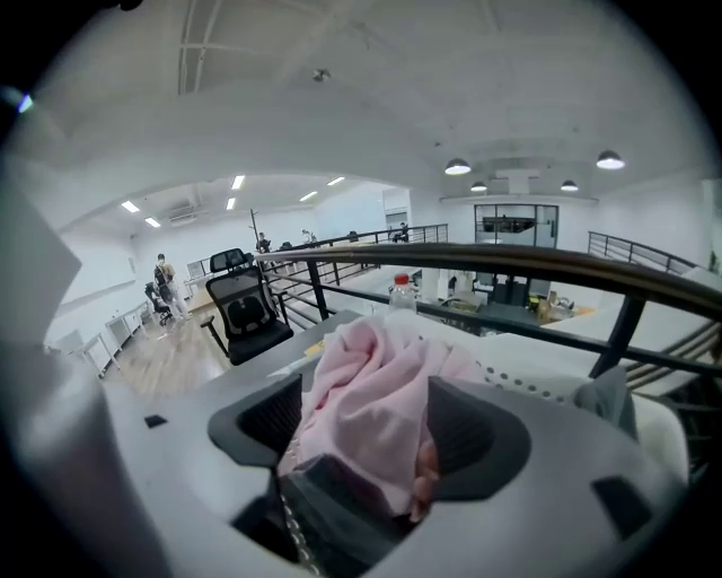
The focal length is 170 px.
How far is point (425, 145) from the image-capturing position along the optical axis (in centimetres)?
306.3

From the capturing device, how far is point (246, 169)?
174.5cm

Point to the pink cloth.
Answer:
(372, 385)

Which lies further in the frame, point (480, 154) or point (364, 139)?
point (480, 154)

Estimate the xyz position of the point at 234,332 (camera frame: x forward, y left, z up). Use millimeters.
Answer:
(1302, 1153, -355)

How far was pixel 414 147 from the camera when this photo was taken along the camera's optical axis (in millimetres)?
3148

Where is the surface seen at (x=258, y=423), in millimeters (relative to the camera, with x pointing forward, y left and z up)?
(50, 40, -50)

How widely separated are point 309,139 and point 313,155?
10.02 inches

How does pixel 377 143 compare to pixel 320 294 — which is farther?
pixel 377 143

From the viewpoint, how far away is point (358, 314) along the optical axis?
70.7cm

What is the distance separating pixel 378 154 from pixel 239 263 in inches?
127.34

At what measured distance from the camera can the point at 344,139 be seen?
2314 mm

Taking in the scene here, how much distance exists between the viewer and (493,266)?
0.386 metres

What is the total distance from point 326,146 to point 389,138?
4.858 ft

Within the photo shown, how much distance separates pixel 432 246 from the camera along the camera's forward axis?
0.495 m

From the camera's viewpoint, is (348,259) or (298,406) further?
(348,259)

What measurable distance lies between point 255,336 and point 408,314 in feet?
4.742

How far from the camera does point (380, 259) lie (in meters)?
0.636
